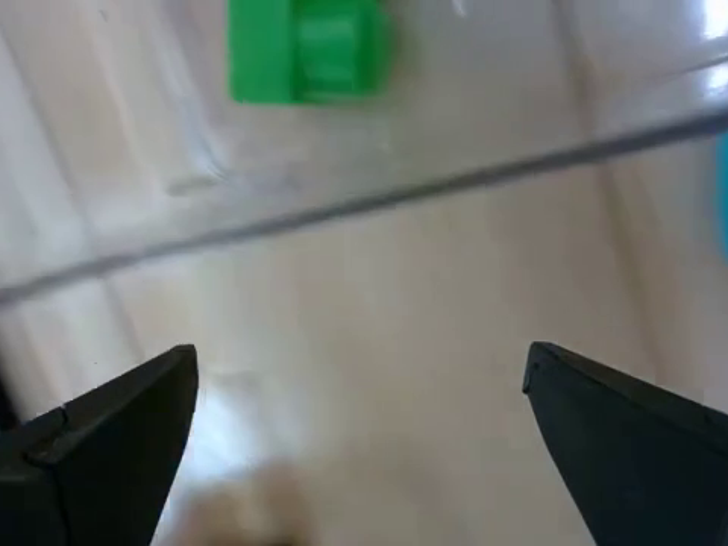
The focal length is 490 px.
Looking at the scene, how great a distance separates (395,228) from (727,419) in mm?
102

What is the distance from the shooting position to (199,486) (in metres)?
0.24

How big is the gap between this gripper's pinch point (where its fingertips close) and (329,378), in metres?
0.08

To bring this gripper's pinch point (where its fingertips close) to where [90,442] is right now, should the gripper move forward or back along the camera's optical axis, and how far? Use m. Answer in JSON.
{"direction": "back", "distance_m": 0.046}

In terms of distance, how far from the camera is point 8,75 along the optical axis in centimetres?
21.0

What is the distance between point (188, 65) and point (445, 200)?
0.10m

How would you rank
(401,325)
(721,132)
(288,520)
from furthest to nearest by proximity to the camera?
(288,520)
(401,325)
(721,132)

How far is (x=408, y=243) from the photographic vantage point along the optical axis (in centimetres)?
16.0

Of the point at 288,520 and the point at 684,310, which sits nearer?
the point at 684,310

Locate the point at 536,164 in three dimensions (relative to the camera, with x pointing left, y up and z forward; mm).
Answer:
(-47, 30, 140)

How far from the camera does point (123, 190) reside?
0.20 meters

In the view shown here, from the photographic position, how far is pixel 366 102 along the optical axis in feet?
0.50

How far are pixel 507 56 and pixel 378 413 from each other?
12.4 centimetres

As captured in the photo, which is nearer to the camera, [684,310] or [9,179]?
[684,310]

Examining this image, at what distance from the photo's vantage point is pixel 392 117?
0.15m

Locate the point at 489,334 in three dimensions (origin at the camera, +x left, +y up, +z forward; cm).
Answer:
(-3.9, -1.9, 15.8)

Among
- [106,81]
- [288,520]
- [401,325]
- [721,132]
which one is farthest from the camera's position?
[288,520]

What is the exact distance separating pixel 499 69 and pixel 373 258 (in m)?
0.07

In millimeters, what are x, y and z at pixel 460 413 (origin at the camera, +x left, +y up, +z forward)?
(-32, -48, 170)

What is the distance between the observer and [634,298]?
0.14 metres

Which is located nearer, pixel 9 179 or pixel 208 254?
pixel 208 254

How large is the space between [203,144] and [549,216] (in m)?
0.12

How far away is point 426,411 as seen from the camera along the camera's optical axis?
0.575 ft

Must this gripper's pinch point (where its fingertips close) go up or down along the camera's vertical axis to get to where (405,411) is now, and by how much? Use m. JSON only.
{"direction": "down", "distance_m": 0.030}

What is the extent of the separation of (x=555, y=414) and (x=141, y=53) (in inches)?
7.24

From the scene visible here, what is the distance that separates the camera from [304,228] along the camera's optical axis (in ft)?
0.57

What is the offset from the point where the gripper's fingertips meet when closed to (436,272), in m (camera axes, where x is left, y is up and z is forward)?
(-0.022, 0.020, 0.050)
